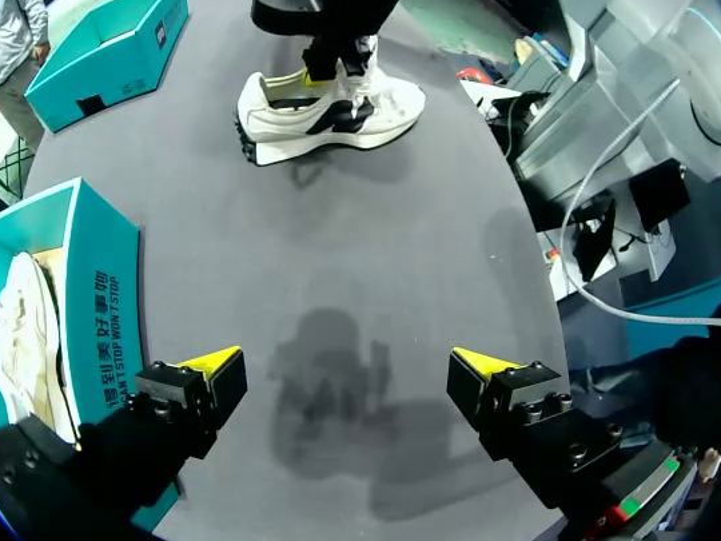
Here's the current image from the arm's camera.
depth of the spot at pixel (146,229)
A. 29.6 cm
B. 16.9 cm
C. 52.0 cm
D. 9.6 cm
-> A. 29.6 cm
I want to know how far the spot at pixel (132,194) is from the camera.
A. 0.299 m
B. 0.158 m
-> A. 0.299 m
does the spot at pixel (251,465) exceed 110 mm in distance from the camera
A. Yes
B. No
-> A. Yes
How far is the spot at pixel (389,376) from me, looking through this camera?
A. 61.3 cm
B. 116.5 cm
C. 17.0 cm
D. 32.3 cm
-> D. 32.3 cm
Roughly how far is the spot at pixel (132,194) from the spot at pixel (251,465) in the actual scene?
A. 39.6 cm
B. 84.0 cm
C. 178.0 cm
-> A. 39.6 cm
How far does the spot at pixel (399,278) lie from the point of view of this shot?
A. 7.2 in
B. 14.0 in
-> B. 14.0 in
